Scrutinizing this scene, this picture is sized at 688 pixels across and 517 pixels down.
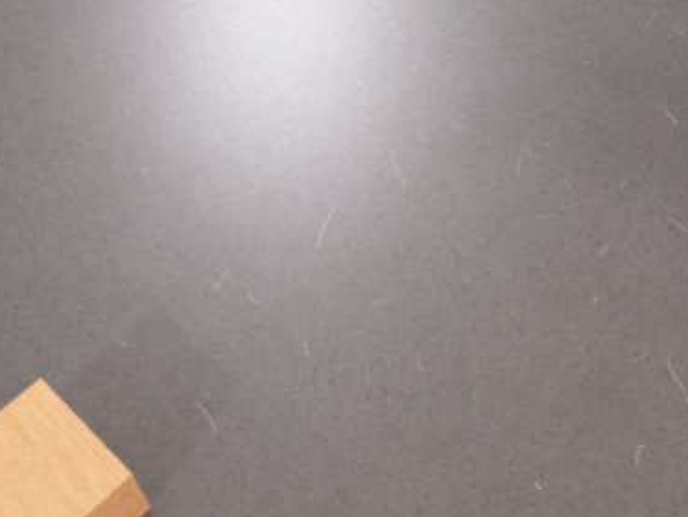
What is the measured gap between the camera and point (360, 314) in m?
0.318

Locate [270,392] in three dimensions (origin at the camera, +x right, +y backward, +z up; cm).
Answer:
(-2.6, -30.0, -4.8)

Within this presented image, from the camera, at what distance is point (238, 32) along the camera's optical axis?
382 millimetres

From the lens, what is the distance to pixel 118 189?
0.337 metres

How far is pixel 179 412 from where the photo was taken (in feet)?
0.965

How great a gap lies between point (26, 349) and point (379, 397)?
0.128 meters

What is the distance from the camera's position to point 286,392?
0.301 m

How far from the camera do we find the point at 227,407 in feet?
0.972

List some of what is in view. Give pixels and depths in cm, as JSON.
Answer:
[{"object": "cube", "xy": [39, 490], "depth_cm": 23.6}]

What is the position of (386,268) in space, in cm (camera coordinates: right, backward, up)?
(1.6, -32.9, -0.4)

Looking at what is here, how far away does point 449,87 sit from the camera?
14.75 inches

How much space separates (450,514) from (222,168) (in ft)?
0.529

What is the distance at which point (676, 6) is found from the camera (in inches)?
16.05
